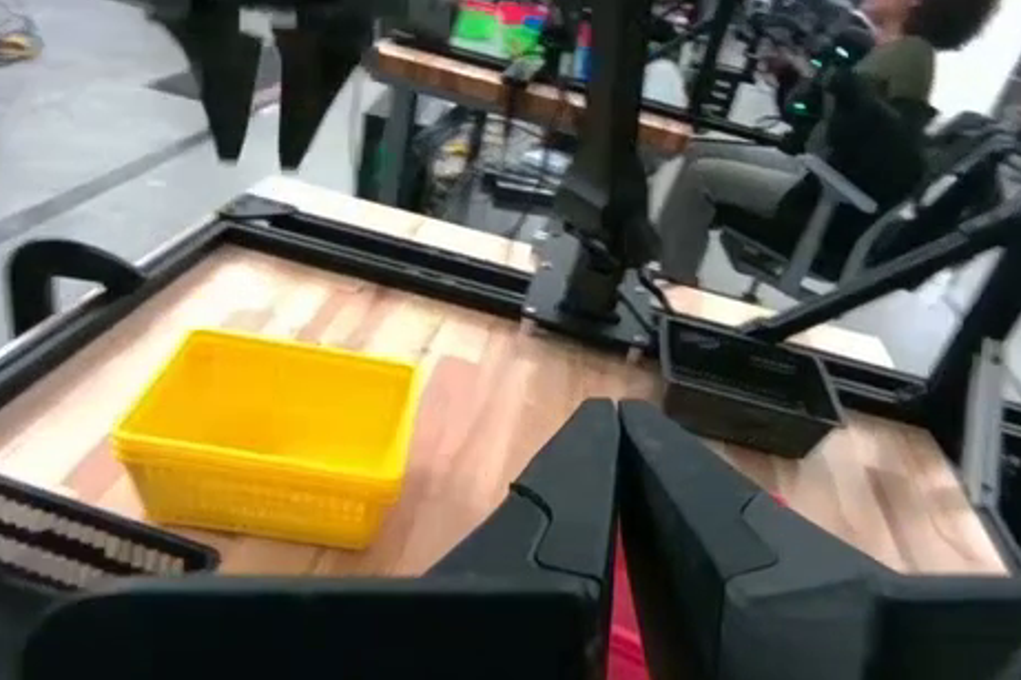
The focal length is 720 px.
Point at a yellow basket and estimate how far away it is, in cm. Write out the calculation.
Position in the image: (302, 402)
Opposite edges: (248, 533), (277, 342)
Size in pixels = sqrt((277 - 248)^2 + (533 - 342)^2) = 193 px
Physical size ≈ 11.9 cm
Distance = focal length * physical size / size in pixels = 720 * 11.9 / 193 = 44.4 cm
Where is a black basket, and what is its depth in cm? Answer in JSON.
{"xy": [736, 371], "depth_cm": 69.1}
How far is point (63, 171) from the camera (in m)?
2.542
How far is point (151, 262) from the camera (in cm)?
61.2
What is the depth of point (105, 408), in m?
0.476
